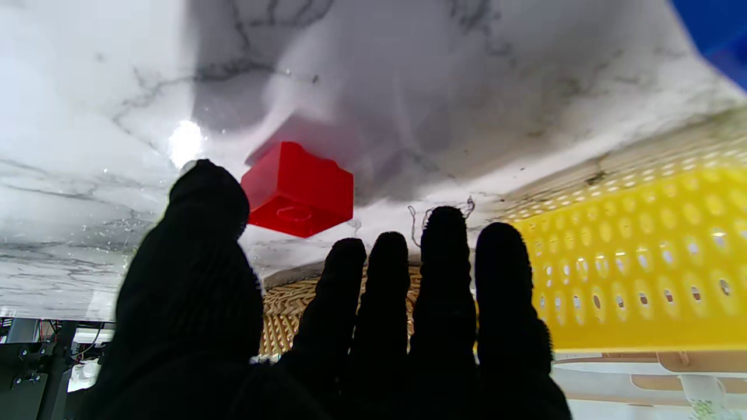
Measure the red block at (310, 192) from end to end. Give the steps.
Real span ≈ 4.3 cm
Edges: (243, 175), (352, 204)
Apparent span = sqrt((352 - 243)^2 + (204 - 175)^2) = 113 px
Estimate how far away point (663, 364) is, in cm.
51.6
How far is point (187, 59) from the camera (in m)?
0.08
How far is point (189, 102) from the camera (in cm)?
9.4
